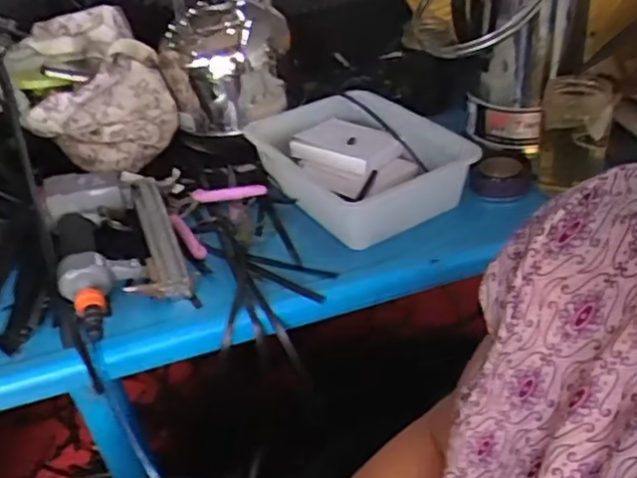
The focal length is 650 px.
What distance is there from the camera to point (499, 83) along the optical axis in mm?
929

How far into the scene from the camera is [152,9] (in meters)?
1.268

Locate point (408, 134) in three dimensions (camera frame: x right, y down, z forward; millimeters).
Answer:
(121, -140, 873)

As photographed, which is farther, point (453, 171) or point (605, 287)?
point (453, 171)

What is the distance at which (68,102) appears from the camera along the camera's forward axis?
0.844m

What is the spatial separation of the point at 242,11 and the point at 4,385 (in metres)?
0.579

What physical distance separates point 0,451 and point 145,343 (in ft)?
2.062

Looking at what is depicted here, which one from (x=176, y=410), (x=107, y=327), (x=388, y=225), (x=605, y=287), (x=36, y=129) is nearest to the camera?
(x=605, y=287)

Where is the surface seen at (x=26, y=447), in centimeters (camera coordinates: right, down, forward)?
(-51.5, 36.7, 114.2)

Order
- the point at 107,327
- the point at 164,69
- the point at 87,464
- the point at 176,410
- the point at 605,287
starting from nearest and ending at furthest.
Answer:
1. the point at 605,287
2. the point at 107,327
3. the point at 164,69
4. the point at 87,464
5. the point at 176,410

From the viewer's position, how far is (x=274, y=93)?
3.464ft

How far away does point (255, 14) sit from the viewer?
3.048ft

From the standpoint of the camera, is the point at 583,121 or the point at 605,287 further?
the point at 583,121

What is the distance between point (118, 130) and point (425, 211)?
440mm

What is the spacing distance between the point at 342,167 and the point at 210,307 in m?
0.258

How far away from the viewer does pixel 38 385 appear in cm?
65.5

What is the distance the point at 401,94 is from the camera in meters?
1.055

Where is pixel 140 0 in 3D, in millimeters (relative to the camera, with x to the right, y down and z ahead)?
(-345, -463, 1252)

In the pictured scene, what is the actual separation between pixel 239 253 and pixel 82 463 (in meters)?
0.622

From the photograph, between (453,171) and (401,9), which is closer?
(453,171)

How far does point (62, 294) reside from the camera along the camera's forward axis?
28.01 inches

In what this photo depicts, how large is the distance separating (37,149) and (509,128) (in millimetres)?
659

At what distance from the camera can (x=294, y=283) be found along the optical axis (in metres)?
0.719
